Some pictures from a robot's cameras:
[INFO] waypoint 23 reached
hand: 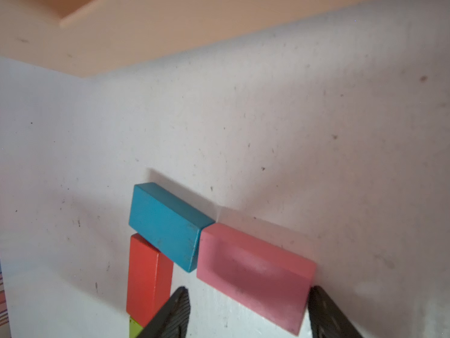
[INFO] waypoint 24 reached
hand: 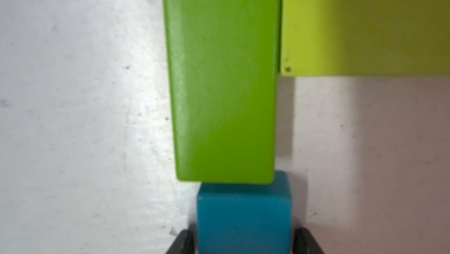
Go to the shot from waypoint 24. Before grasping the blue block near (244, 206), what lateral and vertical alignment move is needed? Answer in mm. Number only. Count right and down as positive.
[-2, -26]
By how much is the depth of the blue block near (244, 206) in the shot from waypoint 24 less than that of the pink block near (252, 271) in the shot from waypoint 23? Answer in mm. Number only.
25
